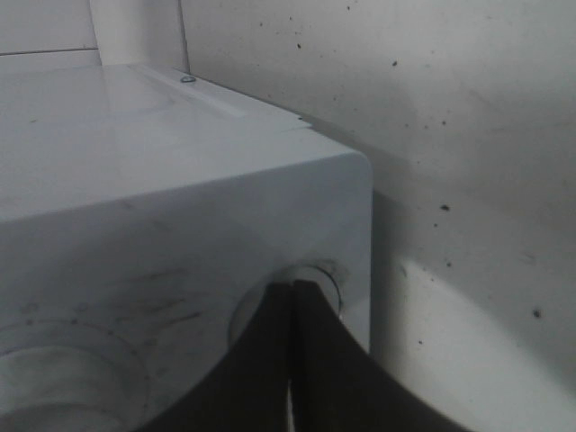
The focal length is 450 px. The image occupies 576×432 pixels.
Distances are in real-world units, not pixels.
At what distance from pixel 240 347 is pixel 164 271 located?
3.6cm

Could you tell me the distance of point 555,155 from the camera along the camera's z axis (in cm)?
9.6

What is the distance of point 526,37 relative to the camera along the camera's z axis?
98mm

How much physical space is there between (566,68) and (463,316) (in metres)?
0.072

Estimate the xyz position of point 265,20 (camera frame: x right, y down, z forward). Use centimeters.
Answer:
(-1.1, -8.9, 22.6)

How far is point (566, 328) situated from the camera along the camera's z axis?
10.1cm

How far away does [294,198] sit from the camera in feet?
0.418

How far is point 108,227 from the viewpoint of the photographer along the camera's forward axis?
10.4cm

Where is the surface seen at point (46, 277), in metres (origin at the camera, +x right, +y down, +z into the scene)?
(-0.052, 0.017, 0.098)

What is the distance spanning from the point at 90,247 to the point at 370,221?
81 millimetres

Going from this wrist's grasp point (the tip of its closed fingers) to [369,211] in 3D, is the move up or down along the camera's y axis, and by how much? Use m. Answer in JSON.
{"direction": "up", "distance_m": 0.027}

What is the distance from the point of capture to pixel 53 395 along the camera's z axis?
9.4cm

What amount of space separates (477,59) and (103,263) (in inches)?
4.00

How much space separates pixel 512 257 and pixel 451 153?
0.103 feet

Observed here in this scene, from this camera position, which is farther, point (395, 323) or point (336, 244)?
point (395, 323)

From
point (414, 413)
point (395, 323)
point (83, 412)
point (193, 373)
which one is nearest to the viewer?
point (414, 413)

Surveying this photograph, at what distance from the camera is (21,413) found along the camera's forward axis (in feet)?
0.296

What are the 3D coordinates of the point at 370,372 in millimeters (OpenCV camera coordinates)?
(14, 29, 76)

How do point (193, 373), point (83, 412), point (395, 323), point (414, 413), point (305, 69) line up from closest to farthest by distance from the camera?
point (414, 413)
point (83, 412)
point (193, 373)
point (395, 323)
point (305, 69)

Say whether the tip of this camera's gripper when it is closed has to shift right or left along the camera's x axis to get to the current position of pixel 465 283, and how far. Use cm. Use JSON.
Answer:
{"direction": "right", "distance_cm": 5.0}

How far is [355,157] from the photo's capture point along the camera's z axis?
13.5cm

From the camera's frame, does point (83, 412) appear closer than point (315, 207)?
Yes

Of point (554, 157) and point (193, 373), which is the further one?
point (193, 373)

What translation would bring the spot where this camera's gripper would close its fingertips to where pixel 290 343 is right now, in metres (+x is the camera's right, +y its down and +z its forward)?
(0.000, 0.000, -0.022)

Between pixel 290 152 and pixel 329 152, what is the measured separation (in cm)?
1.2

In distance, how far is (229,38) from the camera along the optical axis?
0.907ft

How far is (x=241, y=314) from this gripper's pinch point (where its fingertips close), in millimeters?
14
